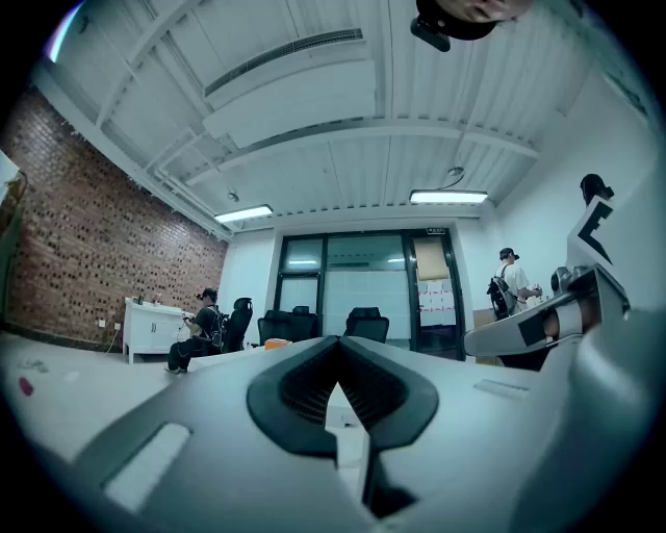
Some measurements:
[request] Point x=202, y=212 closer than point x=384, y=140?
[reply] No.
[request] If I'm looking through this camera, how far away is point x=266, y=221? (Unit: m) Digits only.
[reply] 3.09
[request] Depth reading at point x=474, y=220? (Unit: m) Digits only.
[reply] 2.36
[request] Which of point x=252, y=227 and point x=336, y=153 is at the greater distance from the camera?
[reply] point x=252, y=227
